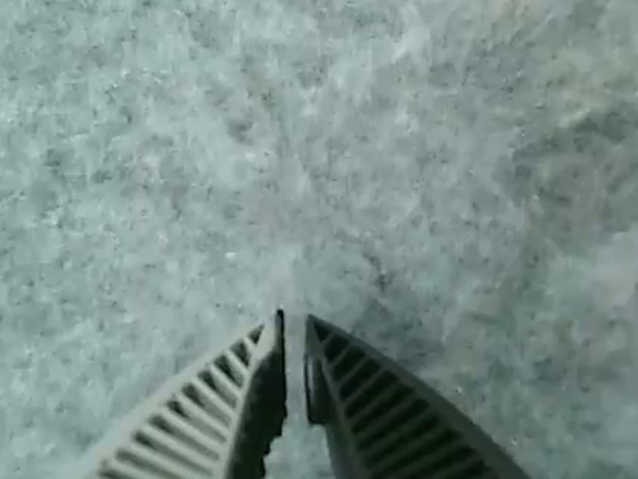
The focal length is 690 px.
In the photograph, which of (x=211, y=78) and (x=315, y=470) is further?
(x=211, y=78)

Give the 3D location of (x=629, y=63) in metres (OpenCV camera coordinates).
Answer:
(0.070, -0.040, 0.153)

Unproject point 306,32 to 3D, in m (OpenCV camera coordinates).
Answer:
(-0.003, -0.047, 0.159)

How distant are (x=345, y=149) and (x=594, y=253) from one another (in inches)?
2.28

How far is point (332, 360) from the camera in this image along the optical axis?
0.120 m

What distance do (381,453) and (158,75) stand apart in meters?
0.104

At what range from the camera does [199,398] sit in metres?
0.107

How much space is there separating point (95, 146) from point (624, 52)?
120 millimetres

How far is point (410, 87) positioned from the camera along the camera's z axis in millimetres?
154

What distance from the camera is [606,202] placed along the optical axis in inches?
5.73

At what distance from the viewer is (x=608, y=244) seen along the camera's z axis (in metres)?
0.143

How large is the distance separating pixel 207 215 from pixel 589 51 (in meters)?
0.093

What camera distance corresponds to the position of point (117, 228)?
151 mm

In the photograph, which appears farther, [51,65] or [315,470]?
[51,65]

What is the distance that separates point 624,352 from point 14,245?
5.12 inches

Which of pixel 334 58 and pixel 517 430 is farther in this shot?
pixel 334 58

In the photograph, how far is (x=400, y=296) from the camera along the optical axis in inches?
5.66

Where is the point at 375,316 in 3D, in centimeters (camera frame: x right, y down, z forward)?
(1.2, 1.6, 14.3)

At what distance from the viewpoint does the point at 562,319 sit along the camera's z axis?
14.1 centimetres

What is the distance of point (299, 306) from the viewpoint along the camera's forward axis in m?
0.144

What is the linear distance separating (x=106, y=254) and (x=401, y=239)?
63 mm
